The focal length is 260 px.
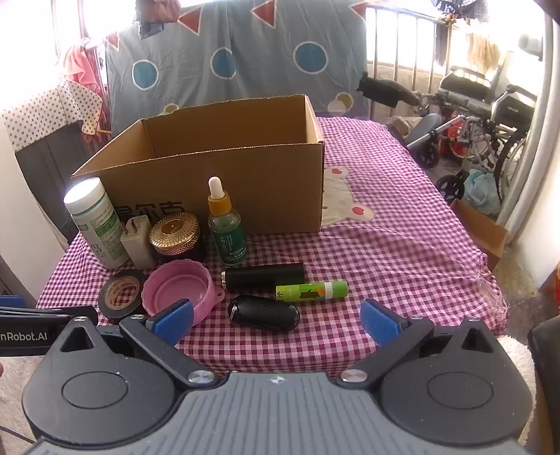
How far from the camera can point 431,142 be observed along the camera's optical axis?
88.3 centimetres

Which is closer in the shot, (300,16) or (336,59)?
(300,16)

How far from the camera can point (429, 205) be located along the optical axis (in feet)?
1.055

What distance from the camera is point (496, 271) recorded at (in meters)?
0.772

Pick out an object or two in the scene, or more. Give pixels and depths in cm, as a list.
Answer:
- black cylinder [264, 277]: 23.3 cm
- black key fob [264, 313]: 20.9 cm
- green lip balm tube [312, 291]: 22.2 cm

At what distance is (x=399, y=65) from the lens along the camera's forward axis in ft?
4.234

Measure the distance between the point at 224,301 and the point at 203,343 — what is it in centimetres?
4.6

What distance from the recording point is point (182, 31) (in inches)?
43.61

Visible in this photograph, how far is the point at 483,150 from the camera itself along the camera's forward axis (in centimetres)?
87.2

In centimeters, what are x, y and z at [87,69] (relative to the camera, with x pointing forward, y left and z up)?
(113.1, 129.3, 115.6)

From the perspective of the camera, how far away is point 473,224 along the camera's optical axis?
88.8cm

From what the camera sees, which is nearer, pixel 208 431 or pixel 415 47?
pixel 208 431

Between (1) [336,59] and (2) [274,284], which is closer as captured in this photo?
(2) [274,284]

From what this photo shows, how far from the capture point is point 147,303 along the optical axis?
0.216m

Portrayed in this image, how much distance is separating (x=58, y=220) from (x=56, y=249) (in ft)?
0.566

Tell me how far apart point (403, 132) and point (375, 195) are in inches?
50.12

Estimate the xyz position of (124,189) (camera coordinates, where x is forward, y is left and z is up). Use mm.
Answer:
(254, 173, 56)

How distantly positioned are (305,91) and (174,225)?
1472 mm
